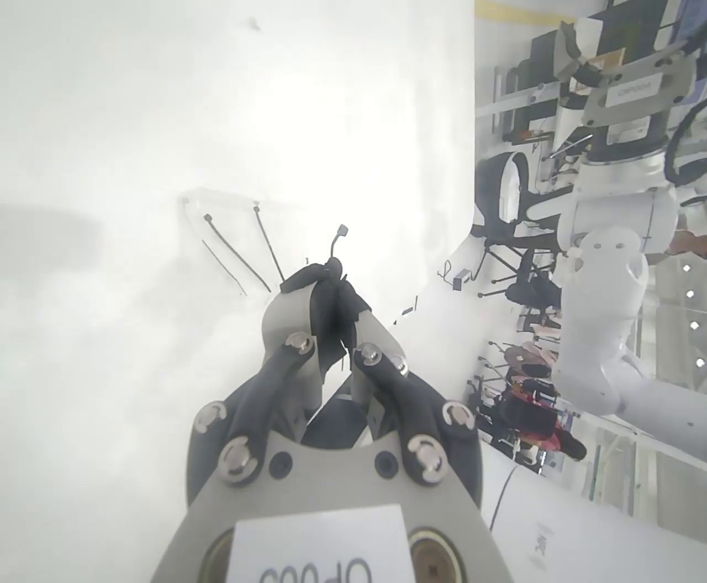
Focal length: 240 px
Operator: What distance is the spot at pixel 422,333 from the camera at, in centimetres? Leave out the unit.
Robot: 215.5
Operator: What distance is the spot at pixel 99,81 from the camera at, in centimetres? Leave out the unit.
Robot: 15.4
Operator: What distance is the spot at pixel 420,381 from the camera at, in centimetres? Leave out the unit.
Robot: 8.4
